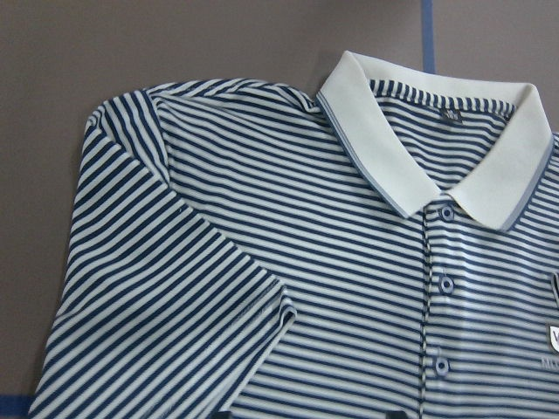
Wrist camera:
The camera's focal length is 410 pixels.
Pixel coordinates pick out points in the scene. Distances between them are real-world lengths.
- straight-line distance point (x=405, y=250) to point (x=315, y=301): 3 inches
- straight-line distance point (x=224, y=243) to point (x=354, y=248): 3 inches
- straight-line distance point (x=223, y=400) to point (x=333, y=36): 10 inches
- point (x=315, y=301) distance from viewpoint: 9 inches
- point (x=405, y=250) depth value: 10 inches
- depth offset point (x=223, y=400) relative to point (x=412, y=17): -4 inches
